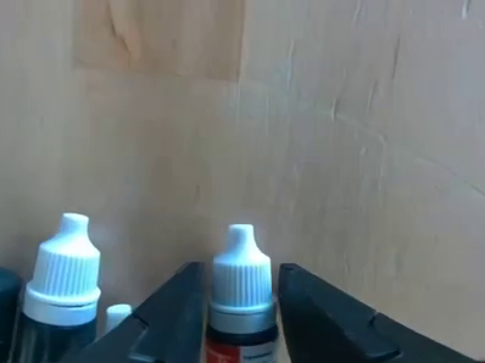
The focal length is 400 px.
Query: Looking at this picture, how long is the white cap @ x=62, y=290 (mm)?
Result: My estimate is 25mm.
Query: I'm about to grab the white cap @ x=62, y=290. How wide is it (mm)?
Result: Best guess: 14mm.
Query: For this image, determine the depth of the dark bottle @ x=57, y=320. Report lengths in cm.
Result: Approximately 9cm.
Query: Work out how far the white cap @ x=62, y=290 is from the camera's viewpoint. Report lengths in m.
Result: Maybe 0.09m.
